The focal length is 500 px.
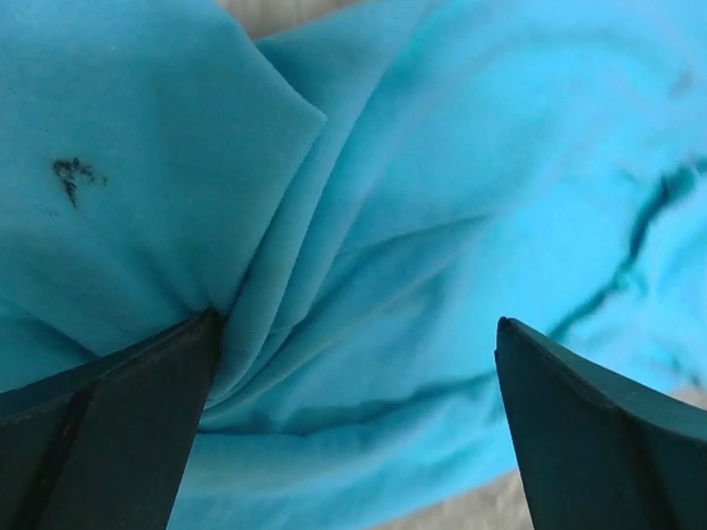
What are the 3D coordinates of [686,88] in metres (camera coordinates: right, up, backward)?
(0.154, 0.082, -0.222)

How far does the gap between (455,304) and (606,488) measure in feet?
0.41

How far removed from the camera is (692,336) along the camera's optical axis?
29.1cm

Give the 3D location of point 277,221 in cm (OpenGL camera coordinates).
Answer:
(-2.2, 1.2, -14.3)

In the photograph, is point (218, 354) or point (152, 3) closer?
point (152, 3)

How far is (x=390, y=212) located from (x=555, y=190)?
0.08m

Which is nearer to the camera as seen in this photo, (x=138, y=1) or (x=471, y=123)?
(x=138, y=1)

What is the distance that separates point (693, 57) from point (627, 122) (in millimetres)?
45

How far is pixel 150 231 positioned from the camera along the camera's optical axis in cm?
13.3

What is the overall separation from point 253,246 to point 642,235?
206 mm

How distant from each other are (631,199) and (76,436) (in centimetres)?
24.4

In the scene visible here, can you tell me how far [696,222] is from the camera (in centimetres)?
25.9

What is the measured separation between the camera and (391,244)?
7.04 inches

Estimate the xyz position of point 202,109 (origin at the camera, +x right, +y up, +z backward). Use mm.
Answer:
(-38, 39, -126)

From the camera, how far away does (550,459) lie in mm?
101

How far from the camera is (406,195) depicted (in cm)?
17.4

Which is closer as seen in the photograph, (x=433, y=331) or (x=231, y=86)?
(x=231, y=86)

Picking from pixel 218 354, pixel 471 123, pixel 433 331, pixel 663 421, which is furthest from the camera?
pixel 433 331

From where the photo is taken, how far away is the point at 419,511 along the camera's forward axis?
236 mm

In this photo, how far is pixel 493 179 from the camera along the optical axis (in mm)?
186

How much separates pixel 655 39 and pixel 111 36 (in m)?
0.21

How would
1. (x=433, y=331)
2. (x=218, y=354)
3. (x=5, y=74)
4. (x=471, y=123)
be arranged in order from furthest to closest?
(x=433, y=331) → (x=471, y=123) → (x=218, y=354) → (x=5, y=74)

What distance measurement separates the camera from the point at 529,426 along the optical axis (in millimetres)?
114
